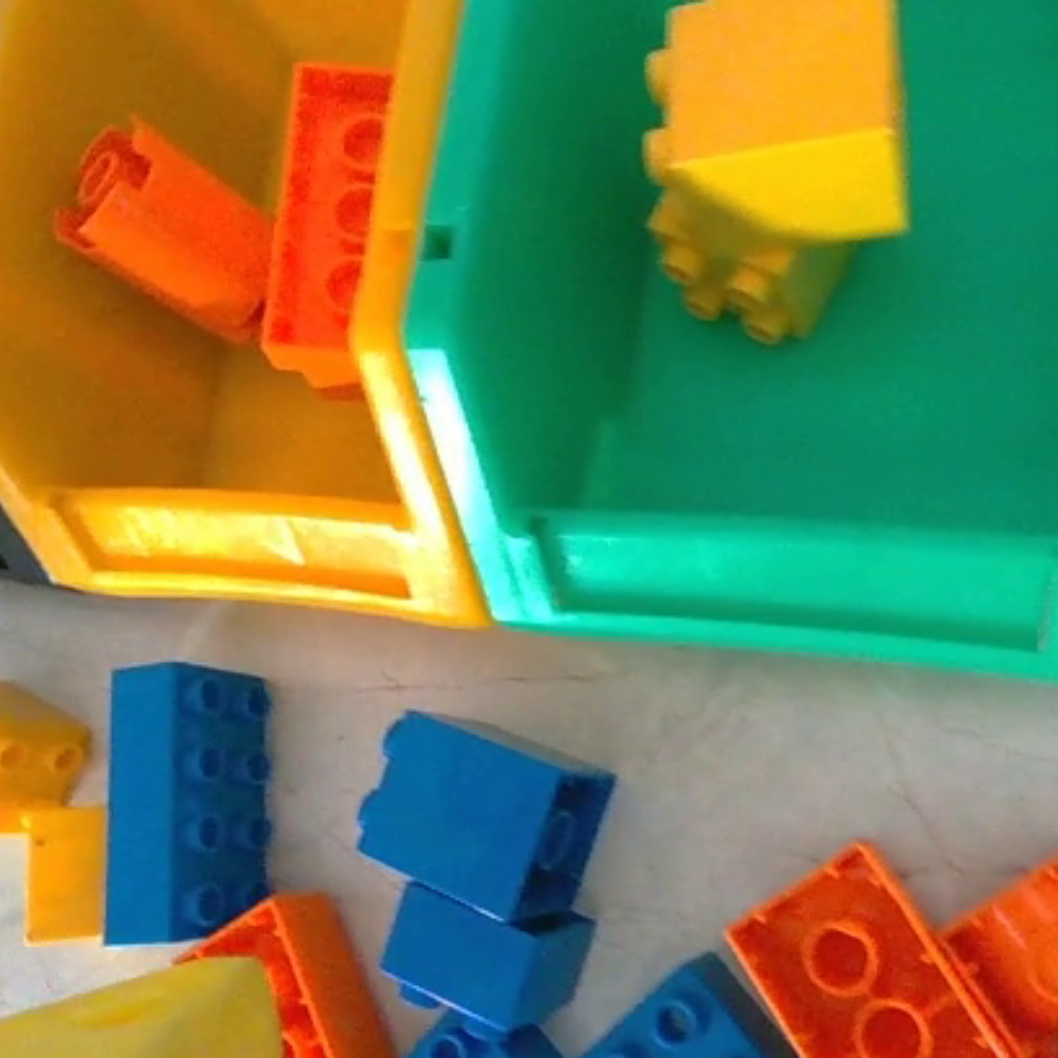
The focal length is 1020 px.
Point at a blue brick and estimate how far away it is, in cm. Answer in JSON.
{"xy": [190, 829], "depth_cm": 23.0}
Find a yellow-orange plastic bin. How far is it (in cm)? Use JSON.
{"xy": [151, 453], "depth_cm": 25.9}
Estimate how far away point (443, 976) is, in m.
0.199
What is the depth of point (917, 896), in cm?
20.2
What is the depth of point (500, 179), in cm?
17.4
